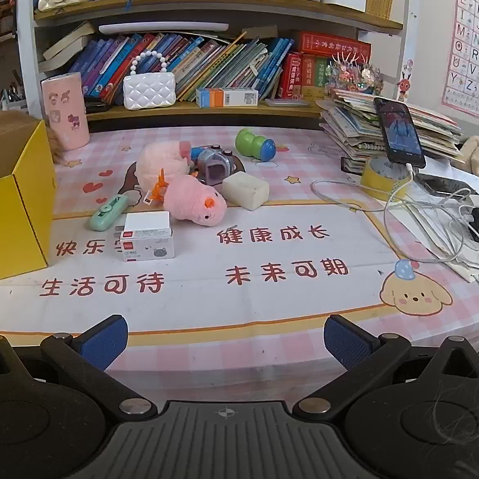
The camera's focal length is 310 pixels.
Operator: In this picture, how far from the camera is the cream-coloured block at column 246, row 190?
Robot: I'd say 398 millimeters.
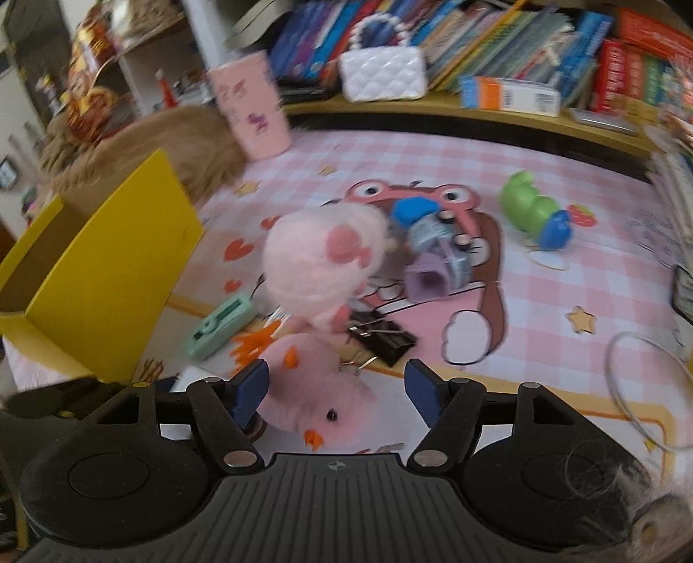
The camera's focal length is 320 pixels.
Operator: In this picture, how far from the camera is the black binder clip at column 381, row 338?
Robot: I'd say 207 millimeters.
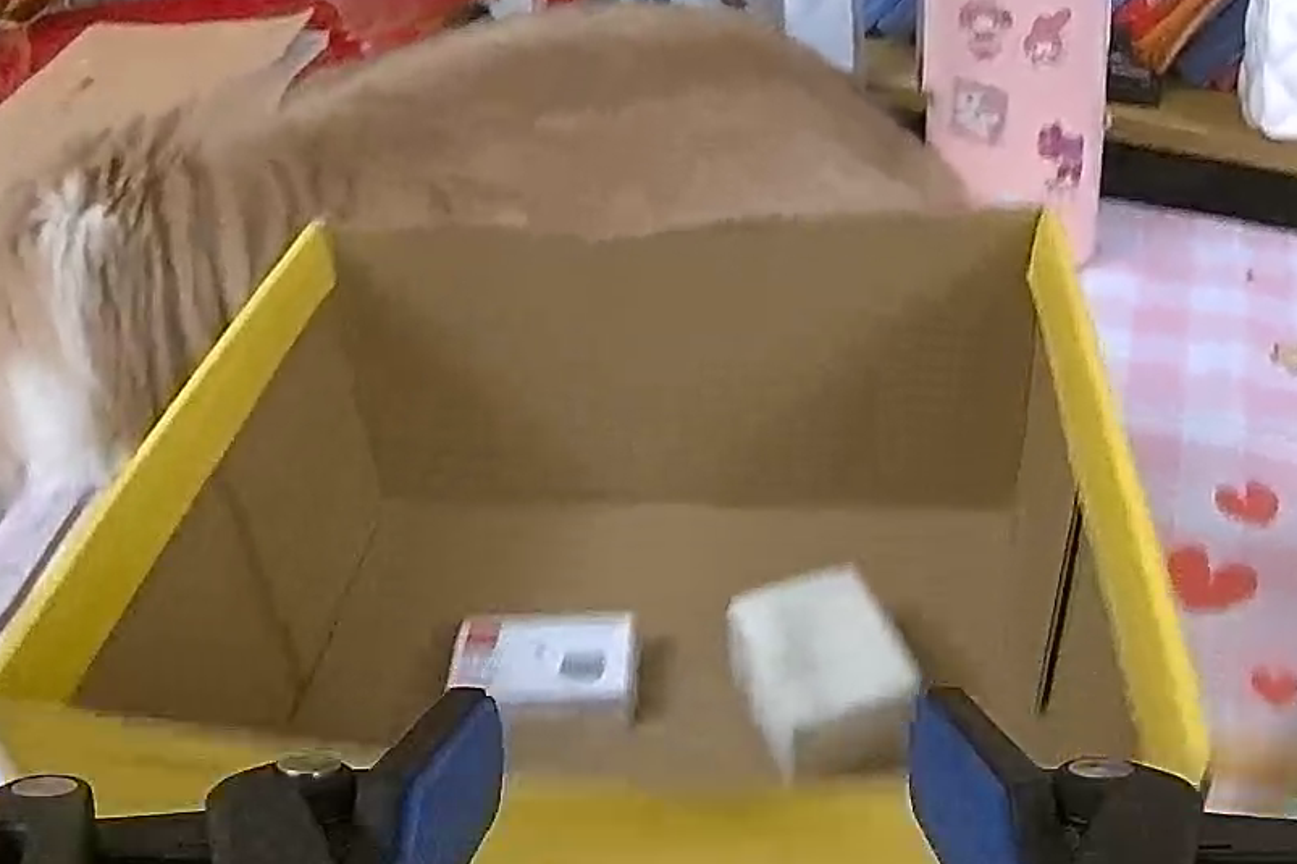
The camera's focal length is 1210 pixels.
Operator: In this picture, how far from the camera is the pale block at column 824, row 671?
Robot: I'd say 328 millimeters.
